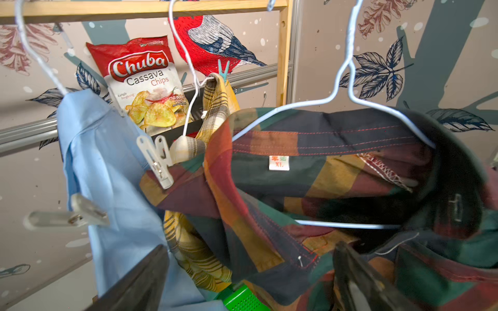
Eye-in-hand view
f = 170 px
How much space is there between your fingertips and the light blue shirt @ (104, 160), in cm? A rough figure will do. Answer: About 17 cm
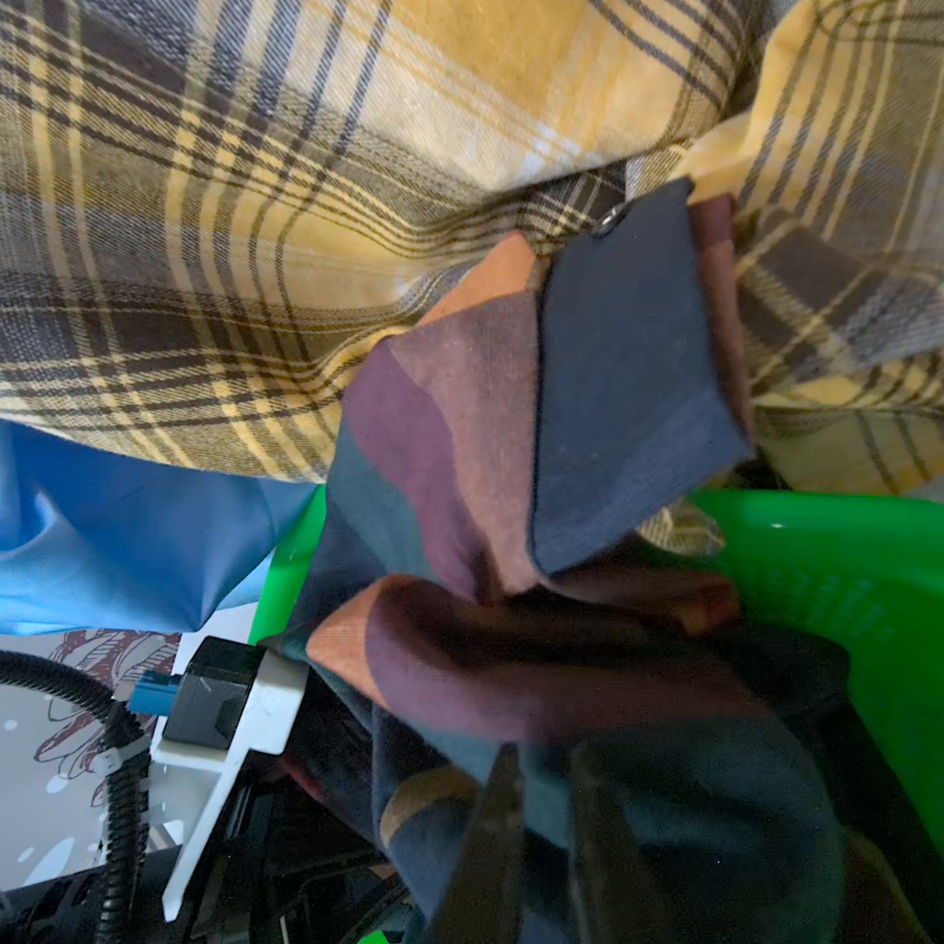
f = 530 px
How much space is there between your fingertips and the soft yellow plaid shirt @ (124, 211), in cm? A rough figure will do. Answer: About 23 cm
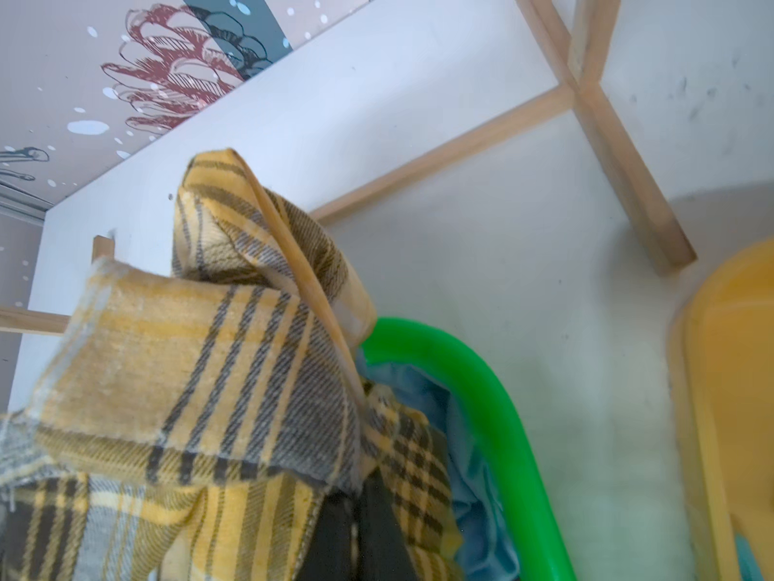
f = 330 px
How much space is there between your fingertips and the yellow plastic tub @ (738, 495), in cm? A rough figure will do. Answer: About 21 cm
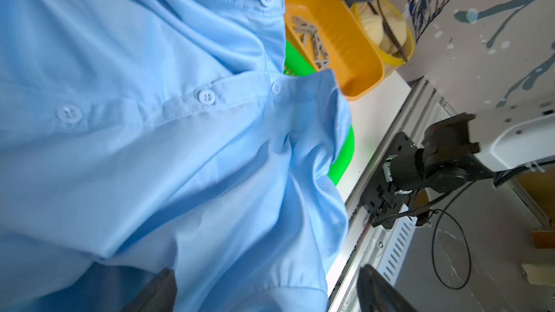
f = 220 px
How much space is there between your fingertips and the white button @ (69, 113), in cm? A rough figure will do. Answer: About 14 cm
